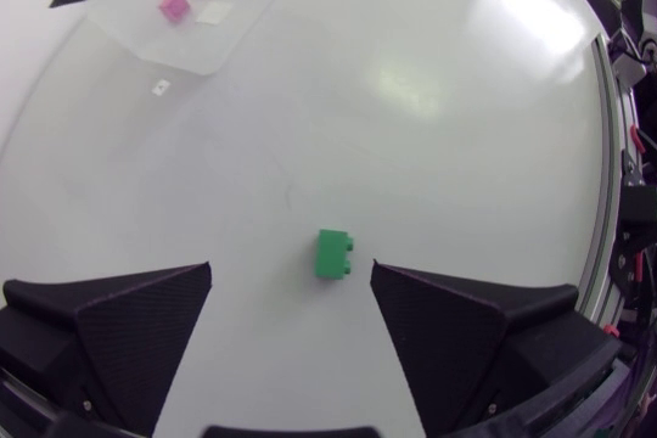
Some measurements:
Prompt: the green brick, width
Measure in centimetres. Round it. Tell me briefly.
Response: About 2 cm, judging by the image.

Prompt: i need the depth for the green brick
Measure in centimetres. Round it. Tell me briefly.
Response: Somewhere near 18 cm.

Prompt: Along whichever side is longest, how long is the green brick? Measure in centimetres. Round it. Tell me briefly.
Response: Estimated 3 cm.

